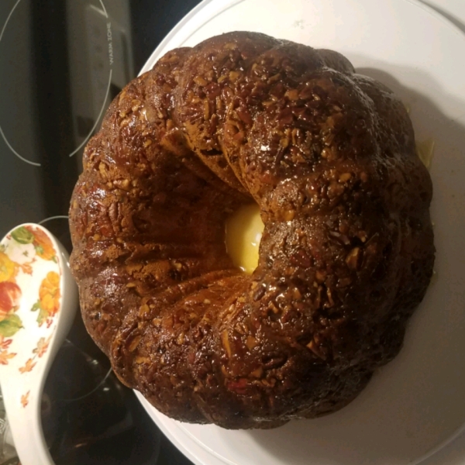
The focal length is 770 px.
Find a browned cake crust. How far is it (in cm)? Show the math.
Position in the image: (305, 243)
Edges: (225, 426), (280, 42)
Apparent size = √((280 - 225)² + (426 - 42)²) = 388 px
Real size ≈ 25.0 cm
Depth = focal length × real size / apparent size = 770 × 25.0 / 388 = 49.6 cm
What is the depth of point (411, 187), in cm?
49.8
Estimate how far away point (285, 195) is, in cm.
47.1
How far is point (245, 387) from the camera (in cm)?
48.2
